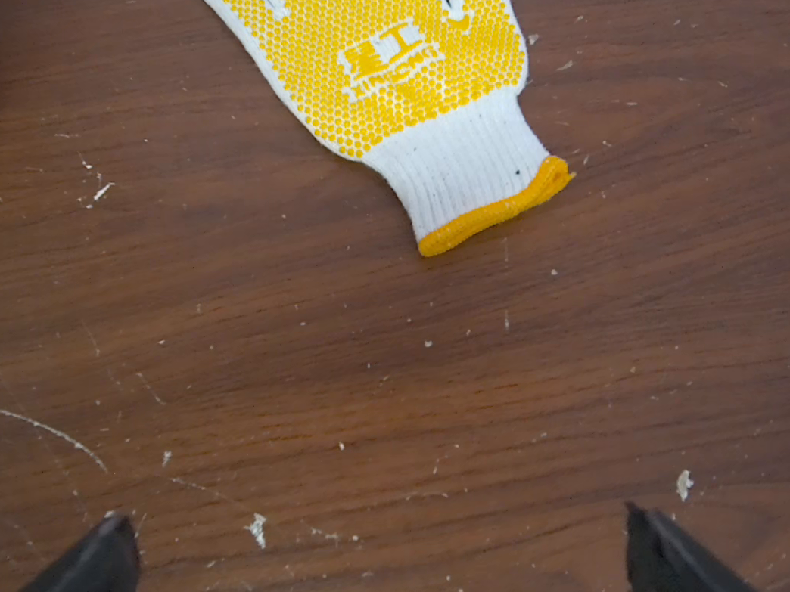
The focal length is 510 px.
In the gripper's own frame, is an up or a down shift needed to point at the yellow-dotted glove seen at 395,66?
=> up
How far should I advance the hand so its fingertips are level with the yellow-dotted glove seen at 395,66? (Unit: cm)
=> about 20 cm
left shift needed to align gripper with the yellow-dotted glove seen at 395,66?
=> no
